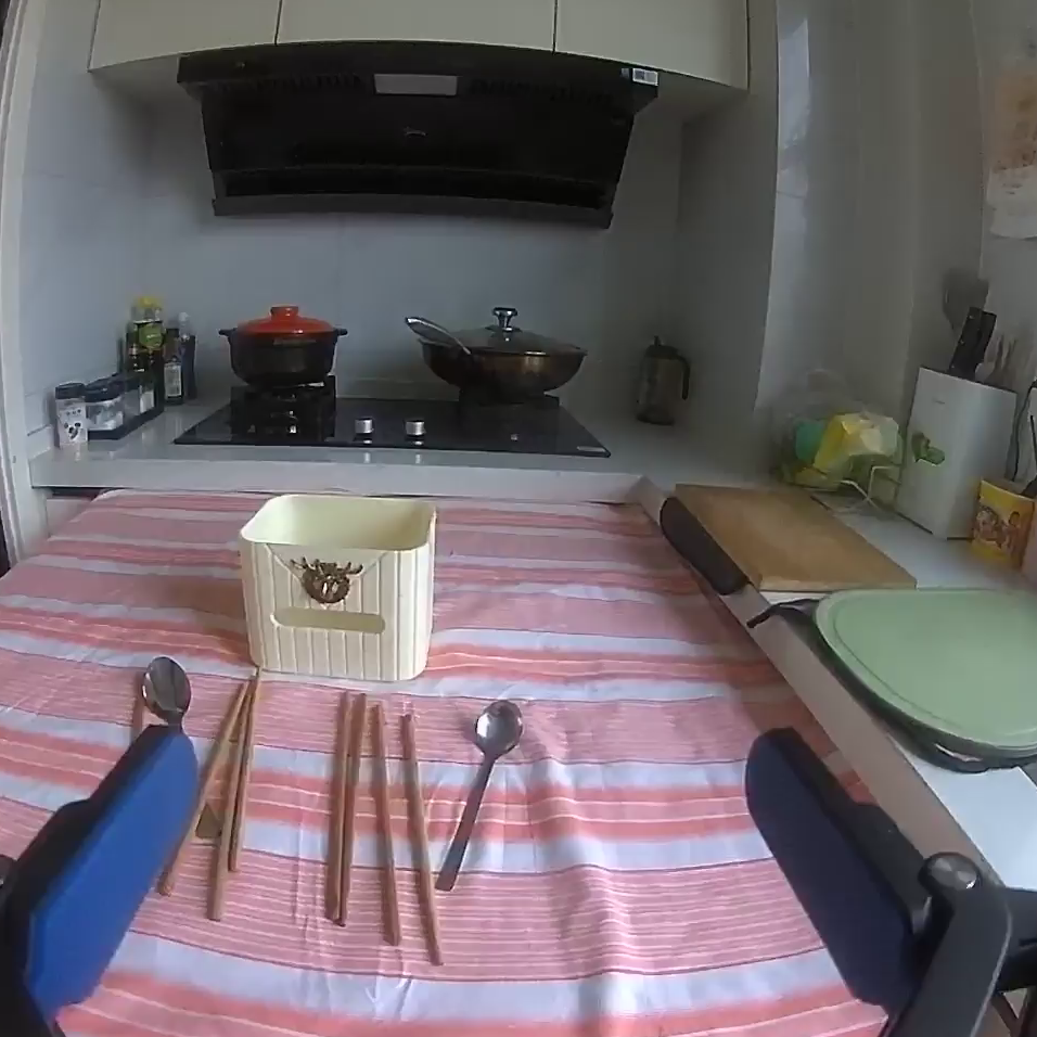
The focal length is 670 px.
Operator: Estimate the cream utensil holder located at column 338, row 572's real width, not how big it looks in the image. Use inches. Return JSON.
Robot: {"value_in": 6}
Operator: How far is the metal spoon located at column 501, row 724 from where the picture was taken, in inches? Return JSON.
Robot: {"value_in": 20}
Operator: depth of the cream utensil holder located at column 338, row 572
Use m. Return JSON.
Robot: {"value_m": 0.52}
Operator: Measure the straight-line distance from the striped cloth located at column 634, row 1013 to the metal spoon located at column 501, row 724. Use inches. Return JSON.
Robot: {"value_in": 10}
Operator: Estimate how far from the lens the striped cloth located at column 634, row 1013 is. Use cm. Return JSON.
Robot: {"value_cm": 27}
